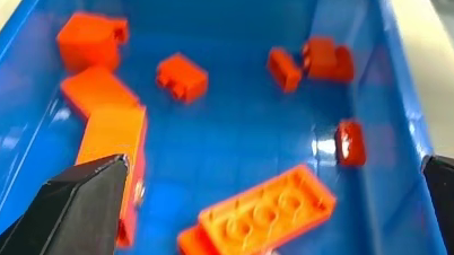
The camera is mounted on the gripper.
A gripper closing on the long orange block at 249,225 needs an opening of about 3.1 cm.
From the viewpoint of this photo, the long orange block at 249,225 is 20.8 cm away.
